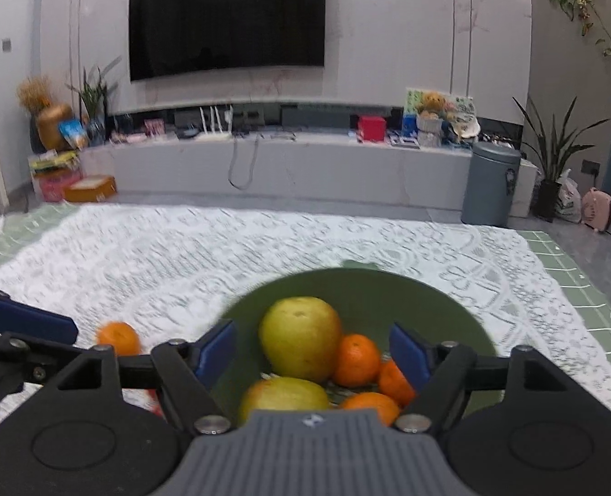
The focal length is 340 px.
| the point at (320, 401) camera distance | 0.20 metres |
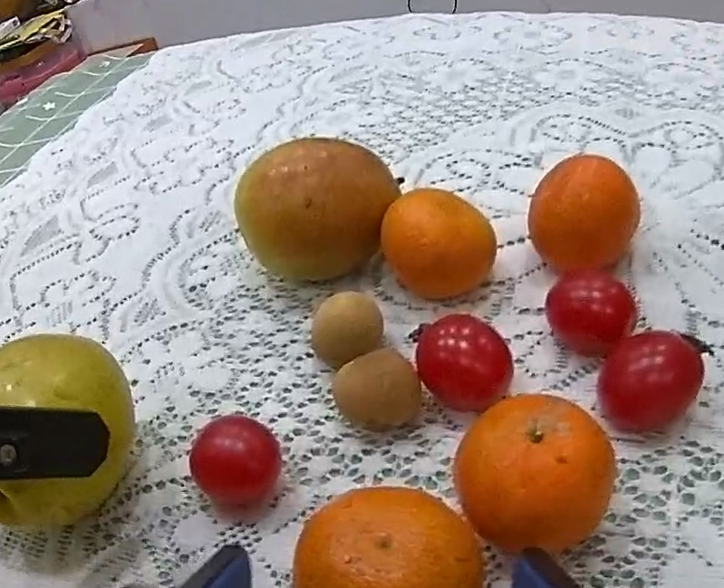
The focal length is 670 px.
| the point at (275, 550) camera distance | 0.19 metres |
